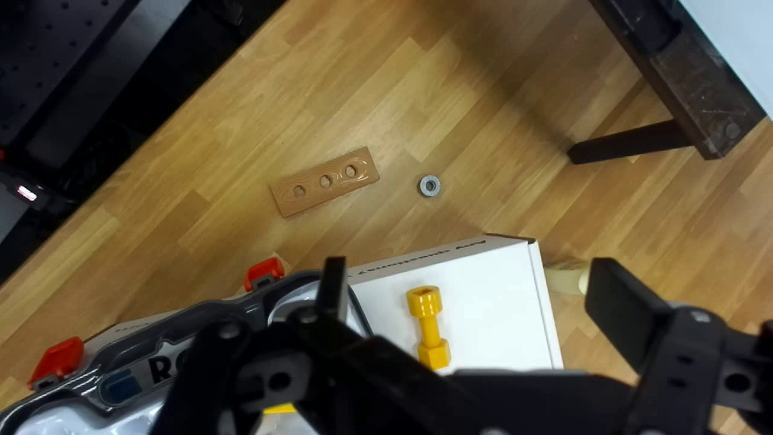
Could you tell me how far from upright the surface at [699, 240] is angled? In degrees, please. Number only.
90
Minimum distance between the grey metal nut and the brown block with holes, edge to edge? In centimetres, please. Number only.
4.7
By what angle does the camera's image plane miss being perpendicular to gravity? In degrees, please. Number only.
10
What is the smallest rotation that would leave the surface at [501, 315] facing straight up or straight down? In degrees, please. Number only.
3
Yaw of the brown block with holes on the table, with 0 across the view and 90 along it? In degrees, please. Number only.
22
